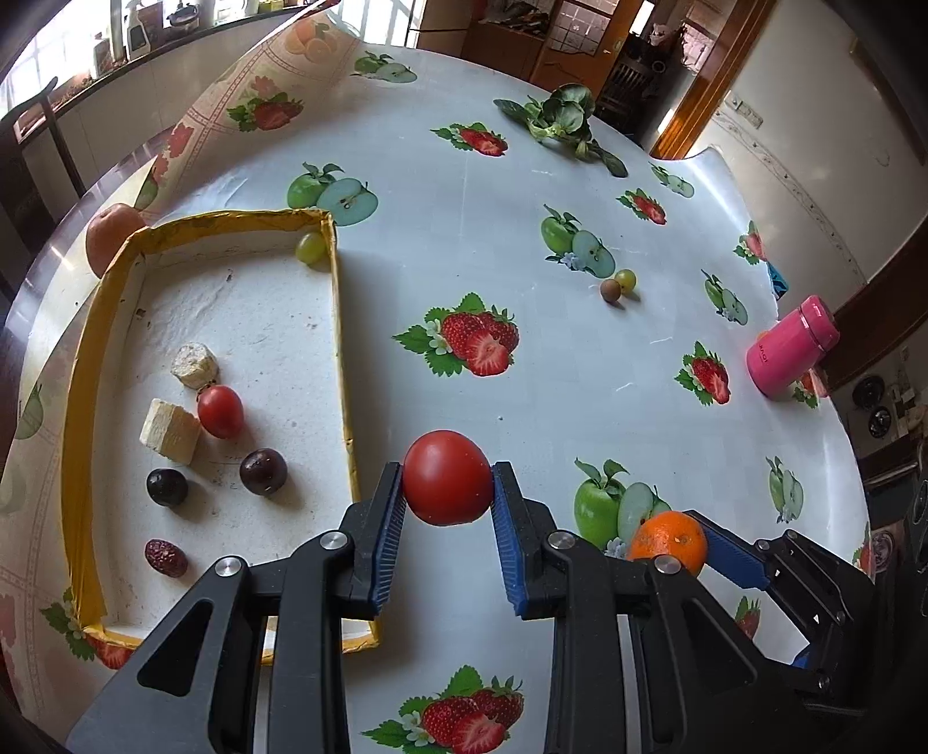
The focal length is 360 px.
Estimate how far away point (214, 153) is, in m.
0.27
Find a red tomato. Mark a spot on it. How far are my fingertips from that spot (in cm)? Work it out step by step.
Where the fingertips would meet: at (445, 474), depth ~ 13.1 cm
Red tomato: at (446, 472), depth ~ 10.4 cm
Forward = object depth - fingertip depth = 10.4 - 13.1 = -2.7 cm
Right of the fingertips ~ 0.0 cm
Down from the fingertips ~ -0.8 cm
Straight-line distance = sqrt(forward**2 + right**2 + down**2) = sqrt((-2.7)**2 + 0.0**2 + (-0.8)**2) = 2.8 cm
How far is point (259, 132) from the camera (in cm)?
29.3
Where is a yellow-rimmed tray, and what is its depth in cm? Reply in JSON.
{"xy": [224, 281], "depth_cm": 23.8}
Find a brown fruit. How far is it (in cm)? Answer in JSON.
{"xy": [610, 292], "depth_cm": 30.7}
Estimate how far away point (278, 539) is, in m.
0.17
